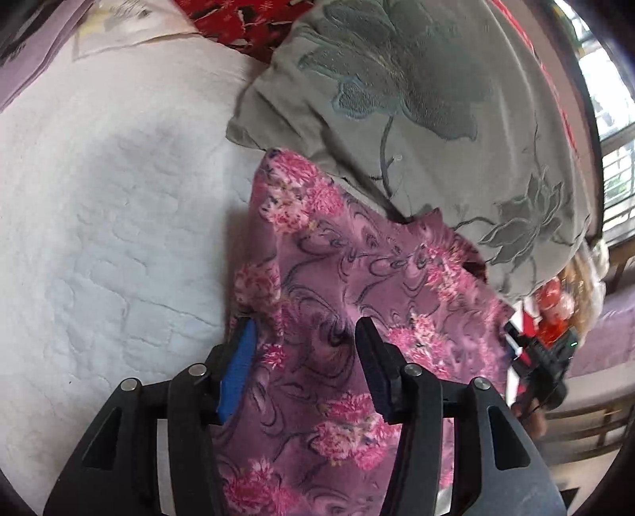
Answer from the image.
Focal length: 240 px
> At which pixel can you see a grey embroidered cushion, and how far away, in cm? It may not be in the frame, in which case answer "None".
[417, 119], 19.0 cm
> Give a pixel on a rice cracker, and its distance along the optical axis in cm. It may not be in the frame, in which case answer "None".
None
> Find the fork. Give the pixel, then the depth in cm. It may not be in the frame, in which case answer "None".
None
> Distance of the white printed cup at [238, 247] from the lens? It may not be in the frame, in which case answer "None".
None
